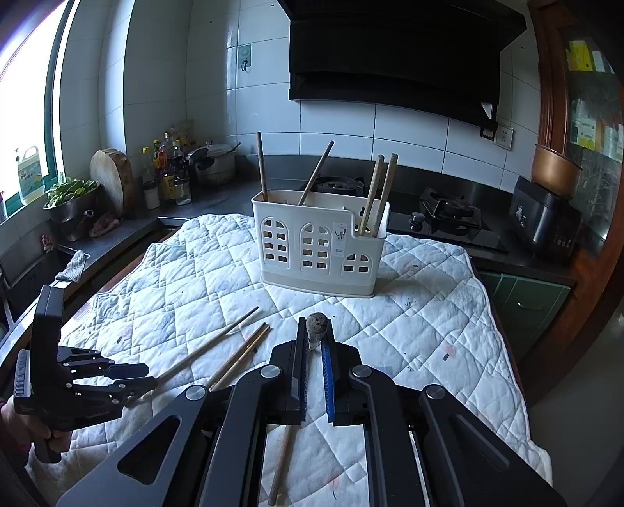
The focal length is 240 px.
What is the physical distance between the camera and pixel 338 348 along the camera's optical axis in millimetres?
99

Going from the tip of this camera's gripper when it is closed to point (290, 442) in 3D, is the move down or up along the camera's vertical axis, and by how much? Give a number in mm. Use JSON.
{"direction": "down", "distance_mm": 137}

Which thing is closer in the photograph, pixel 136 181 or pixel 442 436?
pixel 442 436

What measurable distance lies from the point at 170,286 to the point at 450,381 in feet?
1.532

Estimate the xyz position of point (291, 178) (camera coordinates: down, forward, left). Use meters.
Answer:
(-0.405, 1.071, 0.089)

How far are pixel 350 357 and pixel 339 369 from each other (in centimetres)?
1.1

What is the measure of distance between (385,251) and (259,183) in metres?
0.729

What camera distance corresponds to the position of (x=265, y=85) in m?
0.863

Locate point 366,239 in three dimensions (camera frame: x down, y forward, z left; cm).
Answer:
(-3.5, 31.9, -7.5)

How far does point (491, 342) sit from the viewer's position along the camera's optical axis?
27.6 cm

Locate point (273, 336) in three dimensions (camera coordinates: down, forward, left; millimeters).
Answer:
(94, 304, 49)

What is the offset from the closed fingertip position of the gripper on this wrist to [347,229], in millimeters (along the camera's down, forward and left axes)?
(-84, 184, -48)

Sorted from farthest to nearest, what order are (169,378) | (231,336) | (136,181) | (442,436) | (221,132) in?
(221,132) > (136,181) > (231,336) > (169,378) > (442,436)

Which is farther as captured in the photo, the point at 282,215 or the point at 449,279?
the point at 449,279

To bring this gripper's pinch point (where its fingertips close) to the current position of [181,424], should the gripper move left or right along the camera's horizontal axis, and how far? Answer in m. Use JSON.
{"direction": "left", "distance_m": 0.039}

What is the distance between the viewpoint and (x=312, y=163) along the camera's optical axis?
1.014 m

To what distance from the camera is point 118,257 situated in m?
0.577

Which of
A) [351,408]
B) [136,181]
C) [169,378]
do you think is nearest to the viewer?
[351,408]

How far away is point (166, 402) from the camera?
0.677 feet

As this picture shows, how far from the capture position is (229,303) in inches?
13.88

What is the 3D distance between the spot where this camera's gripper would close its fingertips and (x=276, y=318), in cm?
21.5

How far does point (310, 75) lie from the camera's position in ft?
2.505

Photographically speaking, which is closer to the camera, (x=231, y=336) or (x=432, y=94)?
(x=231, y=336)

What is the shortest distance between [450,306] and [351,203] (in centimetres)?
23.6

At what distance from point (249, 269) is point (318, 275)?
14.0cm

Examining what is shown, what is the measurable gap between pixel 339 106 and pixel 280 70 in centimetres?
32.7

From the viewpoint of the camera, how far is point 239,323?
0.322 metres
